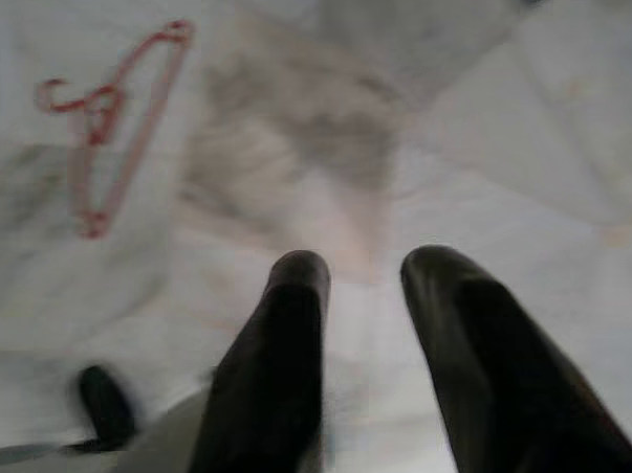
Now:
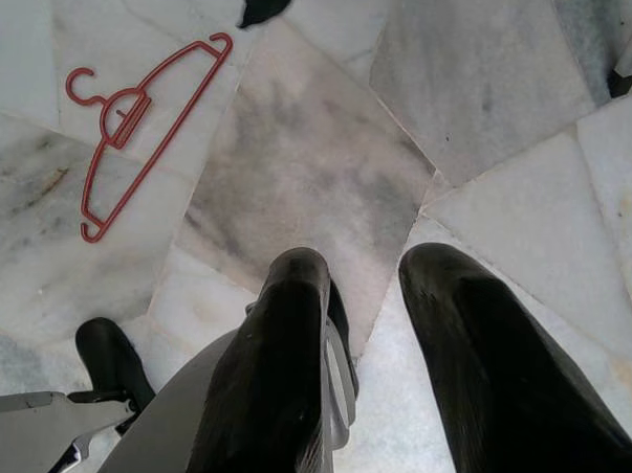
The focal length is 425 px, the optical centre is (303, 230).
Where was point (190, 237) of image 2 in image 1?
[189, 210]
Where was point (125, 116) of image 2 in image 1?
[105, 114]
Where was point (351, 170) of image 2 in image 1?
[325, 114]
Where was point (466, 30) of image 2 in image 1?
out of view
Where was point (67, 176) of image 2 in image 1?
[59, 182]
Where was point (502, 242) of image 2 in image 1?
[478, 147]
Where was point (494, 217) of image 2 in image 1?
[464, 126]
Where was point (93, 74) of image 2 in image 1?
[64, 83]
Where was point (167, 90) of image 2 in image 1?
[139, 82]
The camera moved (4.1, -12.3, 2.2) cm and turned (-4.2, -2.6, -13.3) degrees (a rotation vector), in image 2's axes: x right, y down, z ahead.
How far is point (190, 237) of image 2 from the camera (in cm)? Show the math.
In image 1: (189, 210)
Lens distortion: small
With the camera's turn undone = (189, 210) rotated by (4.2, 2.6, 13.3) degrees = (220, 156)
Disparity in y = 156 - 237 = -81 px
Pixels from centre = 156 - 230 = -74 px
Depth = (focal length * move down - pixels from centre * move ahead) / disparity = (425 * (-12.3) - (-74) * 2.2) / (-81) = (-5227.5 - (-162.8)) / (-81) = -5064.7 / (-81) = 62.5 cm
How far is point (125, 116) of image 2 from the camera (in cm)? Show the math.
In image 1: (105, 114)
Lens distortion: small
With the camera's turn undone = (105, 114) rotated by (4.2, 2.6, 13.3) degrees = (159, 41)
Disparity in y = 41 - 116 = -75 px
Pixels from centre = 41 - 230 = -189 px
Depth = (focal length * move down - pixels from centre * move ahead) / disparity = (425 * (-12.3) - (-189) * 2.2) / (-75) = (-5227.5 - (-415.8)) / (-75) = -4811.7 / (-75) = 64.2 cm
